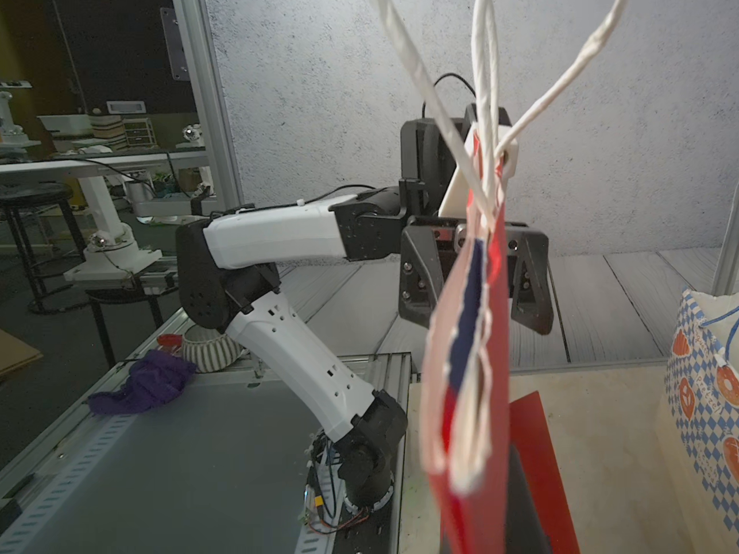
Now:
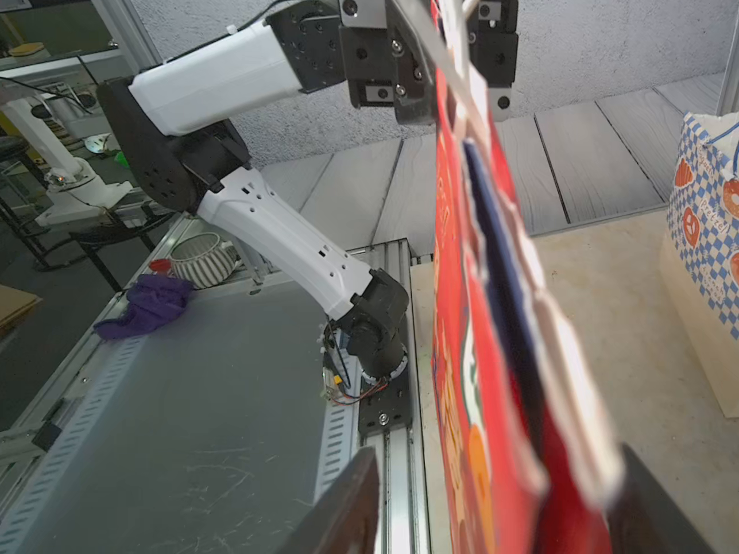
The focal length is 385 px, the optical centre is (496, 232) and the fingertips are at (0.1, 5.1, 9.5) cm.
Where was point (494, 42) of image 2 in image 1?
[522, 269]
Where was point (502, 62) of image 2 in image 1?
[529, 287]
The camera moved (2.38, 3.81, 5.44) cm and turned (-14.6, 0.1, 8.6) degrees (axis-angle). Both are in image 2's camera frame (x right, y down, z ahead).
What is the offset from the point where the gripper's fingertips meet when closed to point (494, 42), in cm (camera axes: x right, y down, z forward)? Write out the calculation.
In image 1: (522, 269)
Lens distortion: small, but non-square pixels can throw off triangulation
Depth by eye ≈ 21.7 cm
Right of the camera ≈ -0.1 cm
Down from the camera ≈ -10.0 cm
From the fingertips = (right, down, depth) - fingertips = (-0.1, -10.0, 21.7) - (0.1, 5.1, 9.5) = (-0.2, -15.1, 12.2) cm
Between the fingers? no
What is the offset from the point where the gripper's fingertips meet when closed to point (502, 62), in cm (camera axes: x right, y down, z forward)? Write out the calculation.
In image 1: (529, 287)
Lens distortion: small, but non-square pixels can throw off triangulation
Depth by eye ≈ 22.6 cm
Right of the camera ≈ 0.4 cm
Down from the camera ≈ -9.3 cm
From the fingertips = (right, down, depth) - fingertips = (0.4, -9.3, 22.6) - (0.1, 5.1, 9.5) = (0.3, -14.4, 13.1) cm
Between the fingers? no
